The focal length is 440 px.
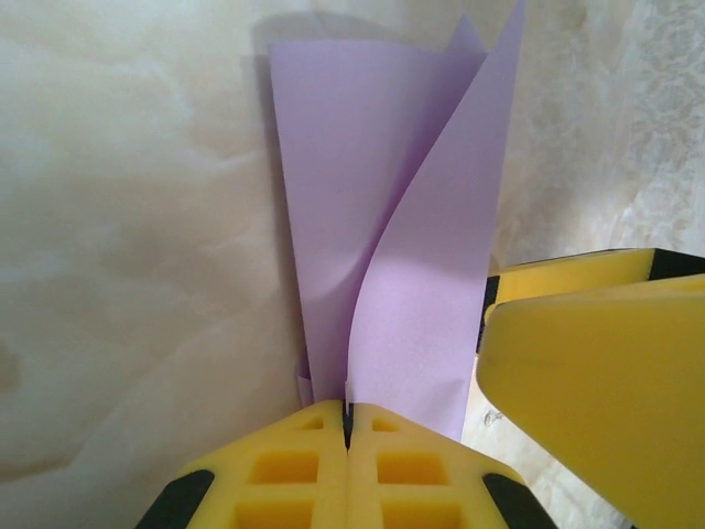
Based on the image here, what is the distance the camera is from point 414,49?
99 millimetres

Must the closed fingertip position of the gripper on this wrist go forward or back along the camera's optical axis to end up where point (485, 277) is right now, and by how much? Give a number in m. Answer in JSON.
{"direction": "forward", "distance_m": 0.021}

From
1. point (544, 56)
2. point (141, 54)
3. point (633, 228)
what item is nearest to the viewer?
point (141, 54)

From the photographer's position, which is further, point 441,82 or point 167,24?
point 441,82

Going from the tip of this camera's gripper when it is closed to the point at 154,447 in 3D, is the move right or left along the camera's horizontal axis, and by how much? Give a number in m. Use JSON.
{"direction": "left", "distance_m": 0.034}

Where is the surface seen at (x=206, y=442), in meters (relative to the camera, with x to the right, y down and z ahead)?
(-0.026, 0.033, 0.081)

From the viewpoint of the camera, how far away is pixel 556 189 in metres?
0.170

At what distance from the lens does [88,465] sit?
0.068 metres

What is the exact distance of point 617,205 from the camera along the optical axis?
222 mm

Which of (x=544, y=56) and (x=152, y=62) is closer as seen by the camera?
(x=152, y=62)

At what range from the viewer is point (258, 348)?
0.086m

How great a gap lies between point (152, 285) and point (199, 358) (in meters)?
0.016

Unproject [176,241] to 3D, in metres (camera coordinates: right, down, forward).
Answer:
(-0.028, -0.004, 0.072)

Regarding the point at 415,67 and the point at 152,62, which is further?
the point at 415,67

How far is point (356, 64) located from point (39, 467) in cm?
8.9

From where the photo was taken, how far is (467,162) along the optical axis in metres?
0.108

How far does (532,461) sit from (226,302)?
0.175 m

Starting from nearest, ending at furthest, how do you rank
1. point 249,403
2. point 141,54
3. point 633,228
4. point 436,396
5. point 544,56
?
point 141,54, point 249,403, point 436,396, point 544,56, point 633,228

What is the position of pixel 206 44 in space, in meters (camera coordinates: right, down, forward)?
(-0.023, -0.037, 0.071)

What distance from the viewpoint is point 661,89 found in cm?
24.7

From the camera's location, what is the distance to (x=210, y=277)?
0.253 feet

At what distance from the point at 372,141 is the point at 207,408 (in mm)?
64

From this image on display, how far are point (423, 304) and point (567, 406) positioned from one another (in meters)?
0.051

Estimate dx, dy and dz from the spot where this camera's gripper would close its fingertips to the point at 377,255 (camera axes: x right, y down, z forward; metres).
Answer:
(0.006, -0.037, 0.003)

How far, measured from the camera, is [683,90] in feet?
0.919

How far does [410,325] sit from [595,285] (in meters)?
0.060

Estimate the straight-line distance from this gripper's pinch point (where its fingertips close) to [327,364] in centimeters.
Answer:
1.4
